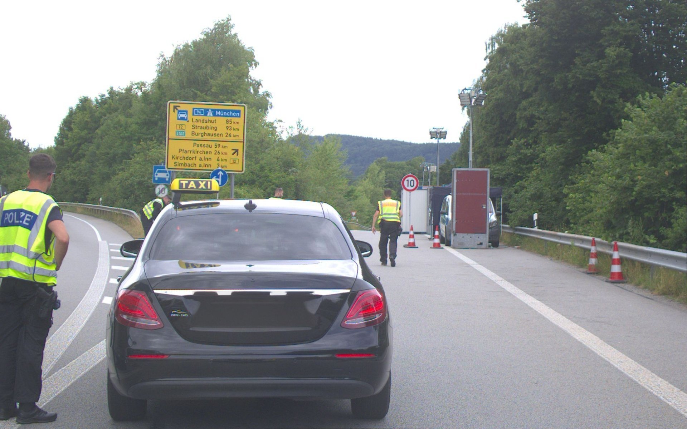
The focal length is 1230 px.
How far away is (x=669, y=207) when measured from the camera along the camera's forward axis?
24052 mm

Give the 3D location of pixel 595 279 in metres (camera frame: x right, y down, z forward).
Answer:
(4.96, 1.34, 23.87)

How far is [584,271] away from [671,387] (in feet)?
56.0

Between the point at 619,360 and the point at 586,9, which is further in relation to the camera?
the point at 586,9

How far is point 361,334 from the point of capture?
23.3 ft

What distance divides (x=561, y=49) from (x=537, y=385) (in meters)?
33.4

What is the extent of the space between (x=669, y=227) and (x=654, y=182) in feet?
3.86

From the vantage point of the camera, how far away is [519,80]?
59669 mm

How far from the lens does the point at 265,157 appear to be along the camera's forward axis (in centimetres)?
6347

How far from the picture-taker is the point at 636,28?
3996cm

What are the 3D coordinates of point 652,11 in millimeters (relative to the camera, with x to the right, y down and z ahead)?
(10237, -6492, 40350)

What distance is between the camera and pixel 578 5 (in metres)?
41.8

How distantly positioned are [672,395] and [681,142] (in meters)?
15.2

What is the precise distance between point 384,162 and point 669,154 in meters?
18.0

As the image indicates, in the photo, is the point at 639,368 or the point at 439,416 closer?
the point at 439,416

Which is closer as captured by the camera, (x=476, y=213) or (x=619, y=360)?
(x=619, y=360)

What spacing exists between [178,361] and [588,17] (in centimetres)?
3642

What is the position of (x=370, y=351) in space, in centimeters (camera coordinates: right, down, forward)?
(17, 81, 707)

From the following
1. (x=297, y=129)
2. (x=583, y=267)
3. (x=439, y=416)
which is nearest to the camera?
(x=439, y=416)

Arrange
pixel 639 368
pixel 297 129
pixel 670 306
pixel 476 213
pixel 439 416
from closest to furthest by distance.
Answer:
pixel 439 416, pixel 639 368, pixel 670 306, pixel 476 213, pixel 297 129

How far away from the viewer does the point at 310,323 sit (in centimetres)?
706

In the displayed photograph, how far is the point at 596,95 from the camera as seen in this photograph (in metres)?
41.5

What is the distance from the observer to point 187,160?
51.5 metres
